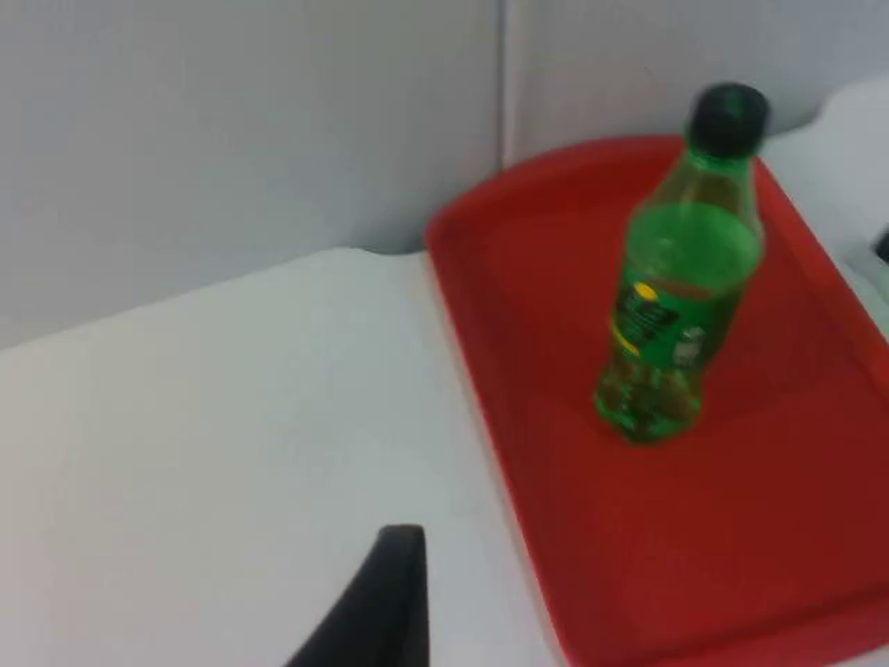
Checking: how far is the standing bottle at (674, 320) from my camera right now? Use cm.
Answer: 40.1cm.
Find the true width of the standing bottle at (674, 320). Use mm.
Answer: 59mm.
